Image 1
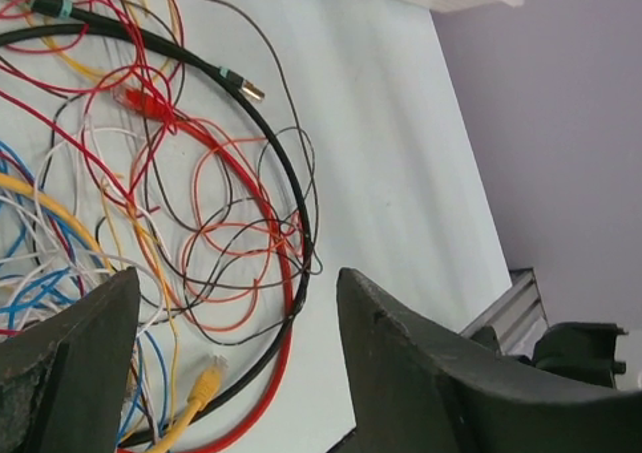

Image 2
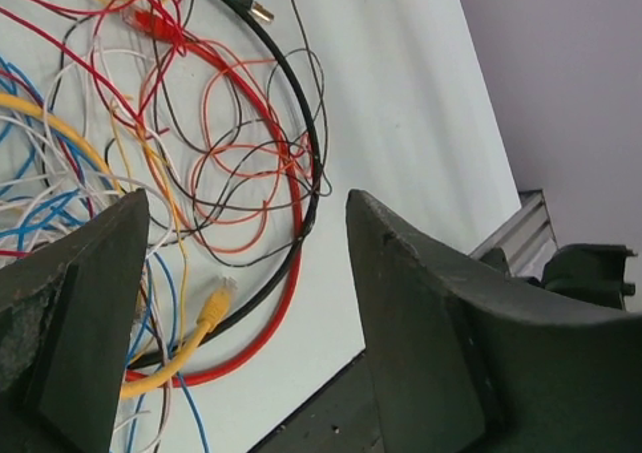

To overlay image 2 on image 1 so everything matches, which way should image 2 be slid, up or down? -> Down
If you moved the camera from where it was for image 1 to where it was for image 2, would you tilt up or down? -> Down
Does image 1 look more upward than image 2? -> Yes
